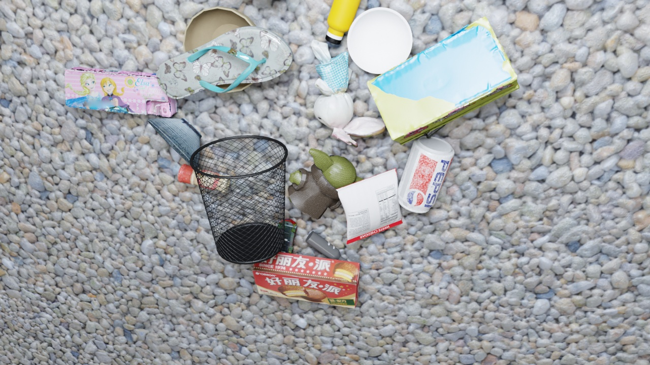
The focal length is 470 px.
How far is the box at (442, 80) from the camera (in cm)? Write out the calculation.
Edges: (379, 113), (503, 49)
True span ≈ 23.5 cm
Apparent span = sqrt((503 - 379)^2 + (113 - 49)^2) = 140 px
Distance from the camera = focal length * true span / apparent span = 470 * 23.5 / 140 = 78.9 cm
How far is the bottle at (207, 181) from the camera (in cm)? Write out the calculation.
Edges: (178, 171), (228, 186)
True span ≈ 11.4 cm
Apparent span = sqrt((228 - 178)^2 + (186 - 171)^2) = 52 px
Distance from the camera = focal length * true span / apparent span = 470 * 11.4 / 52 = 103.0 cm
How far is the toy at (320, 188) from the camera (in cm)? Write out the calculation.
Edges: (343, 157), (297, 208)
True span ≈ 14.1 cm
Apparent span = sqrt((343 - 297)^2 + (208 - 157)^2) = 69 px
Distance from the camera = focal length * true span / apparent span = 470 * 14.1 / 69 = 96.0 cm
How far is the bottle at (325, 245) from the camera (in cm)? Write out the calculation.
Edges: (308, 234), (346, 260)
True span ≈ 10.3 cm
Apparent span = sqrt((346 - 308)^2 + (260 - 234)^2) = 46 px
Distance from the camera = focal length * true span / apparent span = 470 * 10.3 / 46 = 105.2 cm
